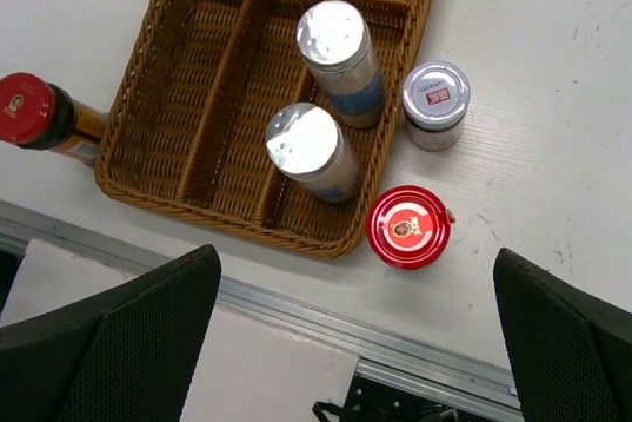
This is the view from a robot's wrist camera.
**Question:** Lateral offset, tool tip to the silver-capped bottle at x=333, y=37? A rough figure will do.
**Answer:** 28 millimetres left

**Question:** How far is it, along the gripper's heading, from the fingertips to the brown jar at x=38, y=116? A rough figure will do.
**Answer:** ~238 millimetres

**Question:** How far from the camera would you say the silver-capped bottle at x=333, y=37 is? A rough figure will do.
**Answer:** ~364 millimetres

**Question:** Figure out whether the brown jar at x=38, y=116 lies left or right of the hand.
**Answer:** left

